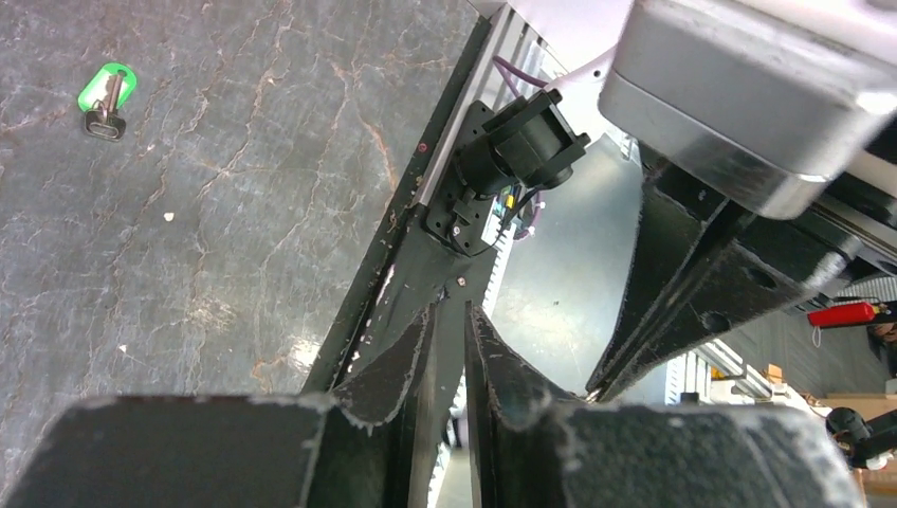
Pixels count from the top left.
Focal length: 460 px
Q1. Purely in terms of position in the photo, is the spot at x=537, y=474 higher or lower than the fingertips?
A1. In the photo, the spot at x=537, y=474 appears lower than the fingertips.

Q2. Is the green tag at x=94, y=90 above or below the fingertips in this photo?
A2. In the photo, the green tag at x=94, y=90 is above the fingertips.

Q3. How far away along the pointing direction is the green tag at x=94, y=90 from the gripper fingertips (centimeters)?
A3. I'd say 22.1cm.

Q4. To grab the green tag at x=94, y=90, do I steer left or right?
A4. Easy: left.

